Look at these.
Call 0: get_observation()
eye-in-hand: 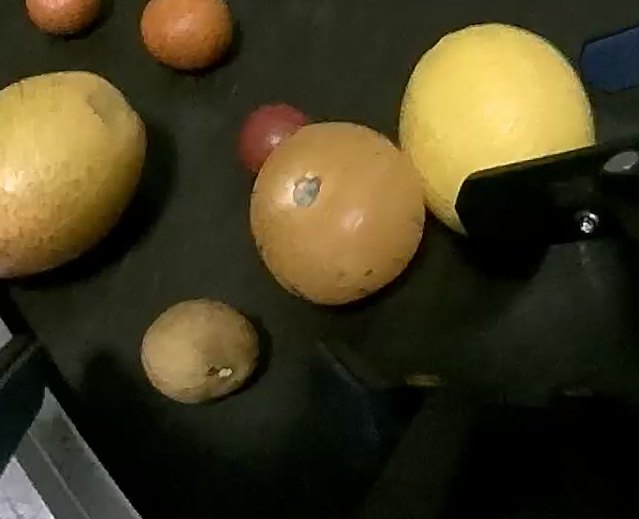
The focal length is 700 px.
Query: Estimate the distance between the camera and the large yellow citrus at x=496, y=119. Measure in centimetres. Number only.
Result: 17.0
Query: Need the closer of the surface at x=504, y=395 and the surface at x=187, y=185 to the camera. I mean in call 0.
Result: surface at x=504, y=395
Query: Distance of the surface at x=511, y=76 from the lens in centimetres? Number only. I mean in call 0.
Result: 17.1
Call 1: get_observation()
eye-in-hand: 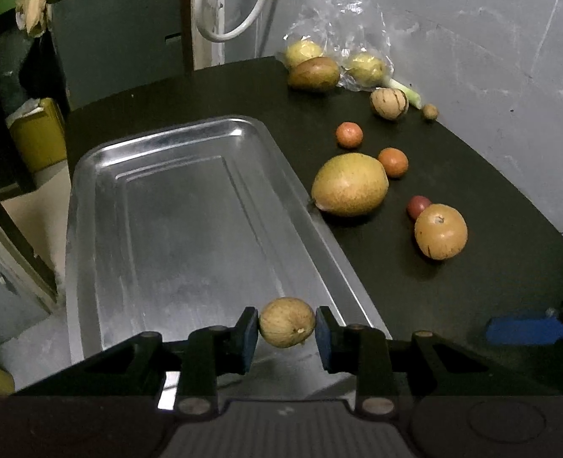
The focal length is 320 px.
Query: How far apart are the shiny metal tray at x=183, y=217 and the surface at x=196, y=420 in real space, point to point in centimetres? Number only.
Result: 22.5
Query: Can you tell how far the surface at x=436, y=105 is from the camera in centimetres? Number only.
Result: 41.1
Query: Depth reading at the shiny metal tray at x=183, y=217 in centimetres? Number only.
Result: 26.0
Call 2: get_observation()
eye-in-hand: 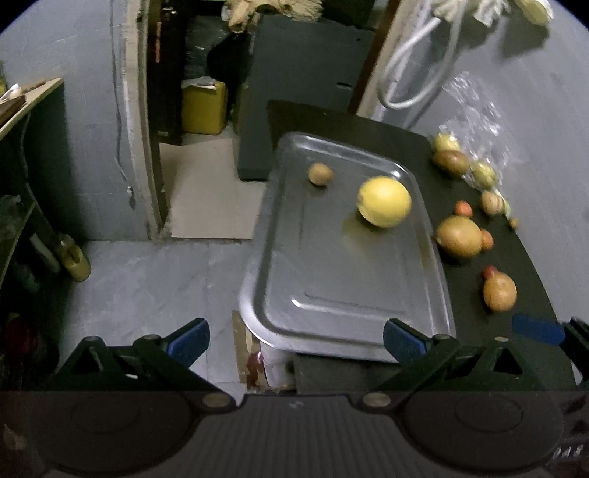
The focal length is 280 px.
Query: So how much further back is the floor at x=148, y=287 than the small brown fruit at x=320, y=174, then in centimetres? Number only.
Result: 64.7
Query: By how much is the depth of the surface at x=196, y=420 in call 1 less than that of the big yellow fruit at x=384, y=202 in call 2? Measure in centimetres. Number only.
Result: 22.4
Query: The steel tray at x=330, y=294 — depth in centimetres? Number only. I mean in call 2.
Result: 24.3
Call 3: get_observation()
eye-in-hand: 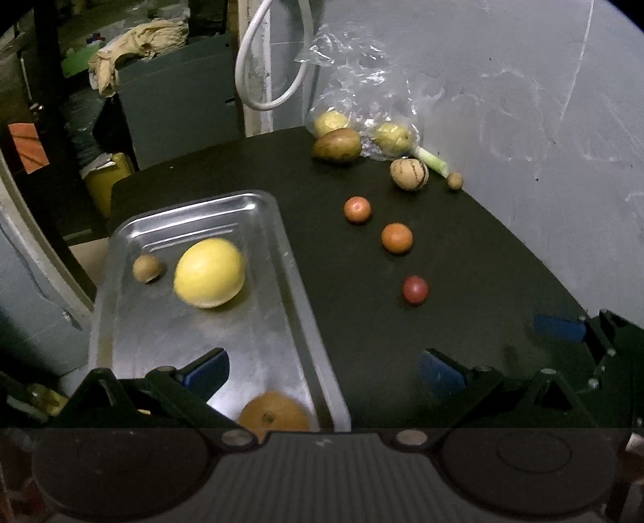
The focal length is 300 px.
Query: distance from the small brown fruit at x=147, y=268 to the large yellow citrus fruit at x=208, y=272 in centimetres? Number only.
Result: 8.9
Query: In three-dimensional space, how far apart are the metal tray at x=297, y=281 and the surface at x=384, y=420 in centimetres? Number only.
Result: 13.7
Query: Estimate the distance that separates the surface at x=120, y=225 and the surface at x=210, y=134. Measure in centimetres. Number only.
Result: 88.6
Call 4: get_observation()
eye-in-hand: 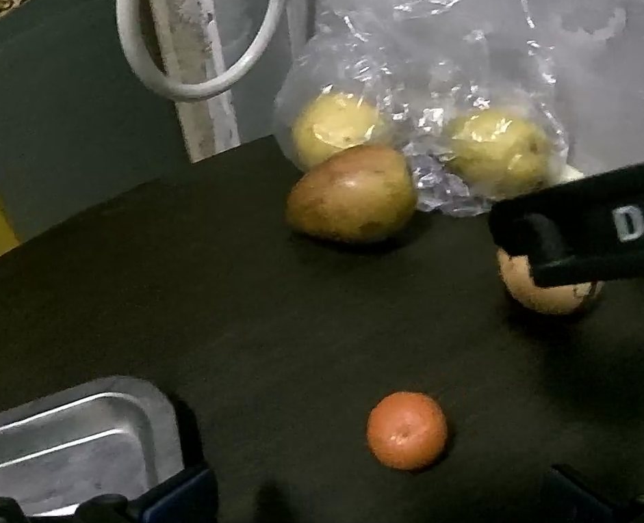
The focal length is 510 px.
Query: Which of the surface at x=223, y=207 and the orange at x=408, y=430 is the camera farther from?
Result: surface at x=223, y=207
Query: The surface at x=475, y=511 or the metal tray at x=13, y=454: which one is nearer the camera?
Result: surface at x=475, y=511
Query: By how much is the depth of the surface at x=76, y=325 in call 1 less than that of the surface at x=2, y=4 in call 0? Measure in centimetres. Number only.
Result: 9.8
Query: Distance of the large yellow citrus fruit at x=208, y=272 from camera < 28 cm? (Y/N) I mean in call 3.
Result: Y
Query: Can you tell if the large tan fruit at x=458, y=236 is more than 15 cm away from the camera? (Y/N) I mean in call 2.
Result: Y
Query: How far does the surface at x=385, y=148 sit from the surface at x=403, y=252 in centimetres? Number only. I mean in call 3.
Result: 20.9
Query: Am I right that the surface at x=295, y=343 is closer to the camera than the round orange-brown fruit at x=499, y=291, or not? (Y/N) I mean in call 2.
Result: Y
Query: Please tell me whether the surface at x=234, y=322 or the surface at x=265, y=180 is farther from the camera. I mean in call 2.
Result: surface at x=265, y=180
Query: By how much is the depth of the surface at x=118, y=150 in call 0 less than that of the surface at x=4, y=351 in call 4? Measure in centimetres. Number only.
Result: 7.2
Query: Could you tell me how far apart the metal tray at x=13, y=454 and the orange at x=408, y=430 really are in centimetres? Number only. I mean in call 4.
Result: 18.7
